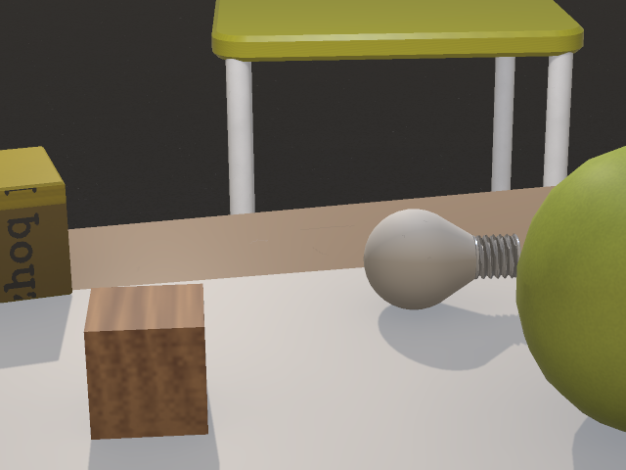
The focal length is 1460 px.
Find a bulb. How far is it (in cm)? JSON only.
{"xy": [431, 258], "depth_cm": 43.3}
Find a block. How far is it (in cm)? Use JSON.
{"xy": [146, 361], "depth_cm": 36.5}
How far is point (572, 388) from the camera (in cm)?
35.3
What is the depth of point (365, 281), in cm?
47.3
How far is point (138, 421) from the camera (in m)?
0.37
